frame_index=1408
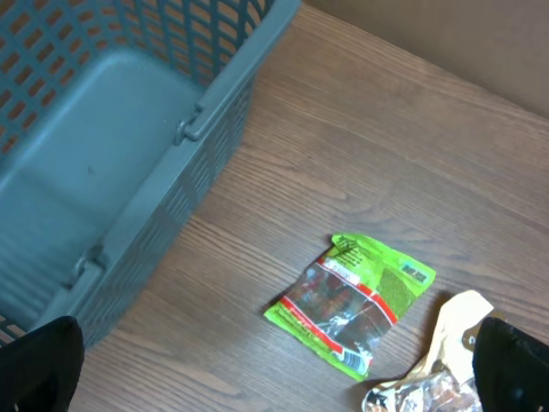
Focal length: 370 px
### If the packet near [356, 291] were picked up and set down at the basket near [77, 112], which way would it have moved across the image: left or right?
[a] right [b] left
b

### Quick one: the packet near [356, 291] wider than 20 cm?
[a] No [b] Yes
a

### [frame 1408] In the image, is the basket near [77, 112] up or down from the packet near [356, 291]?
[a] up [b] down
a

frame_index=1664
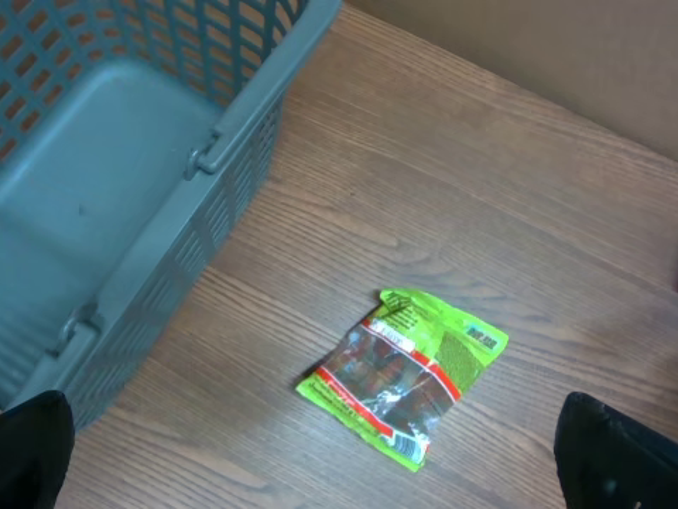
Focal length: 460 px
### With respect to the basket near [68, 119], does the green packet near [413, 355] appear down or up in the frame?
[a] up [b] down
b

